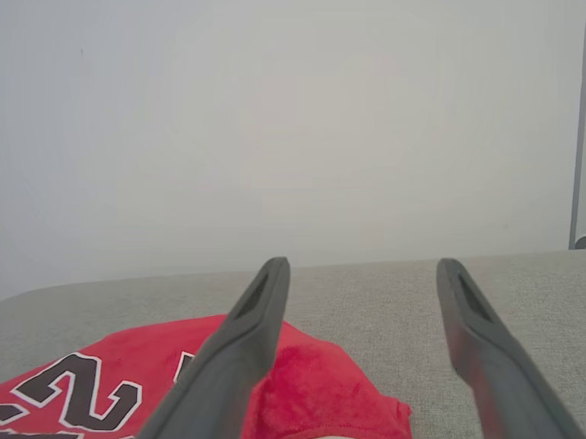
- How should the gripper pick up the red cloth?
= Pinch a raised fold gently
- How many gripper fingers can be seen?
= There are two gripper fingers in view.
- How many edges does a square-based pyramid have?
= Eight edges
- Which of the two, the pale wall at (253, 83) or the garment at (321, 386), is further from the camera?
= pale wall
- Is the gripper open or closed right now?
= Open
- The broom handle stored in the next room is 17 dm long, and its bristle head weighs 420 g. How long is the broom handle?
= The broom handle is 17 dm long.
